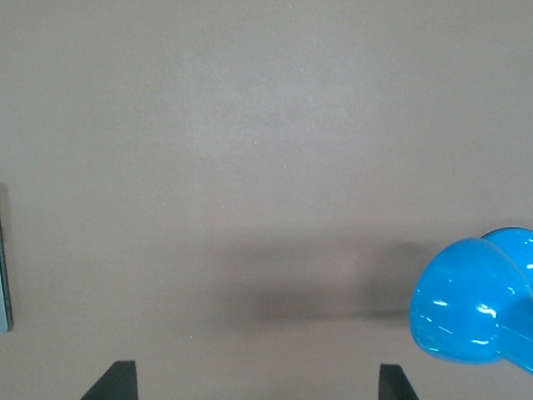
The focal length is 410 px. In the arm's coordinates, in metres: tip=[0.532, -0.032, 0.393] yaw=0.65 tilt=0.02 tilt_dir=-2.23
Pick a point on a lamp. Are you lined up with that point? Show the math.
Lamp: at (482, 308)
Where the gripper would land: (285, 231)
Error right in the picture ≈ 0.163 m
Error up in the picture ≈ -0.031 m
Picture right, in the arm's axes = (cos(yaw), sin(yaw)) = (cos(0.65), sin(0.65)) = (0.796, 0.605)
Picture up, in the arm's axes = (-sin(yaw), cos(yaw)) = (-0.605, 0.796)
Move = error right × picture right + error up × picture up = 0.163 × (0.796, 0.605) + (-0.031) × (-0.605, 0.796) = (0.149, 0.074) m
Goal = tip + move = (0.532, -0.032) + (0.149, 0.074) = (0.681, 0.042) m
Distance to move = √(0.149² + 0.074²) = 0.166 m
Lined up (within 0.02 m)? 0.166 ≥ 0.02, so no
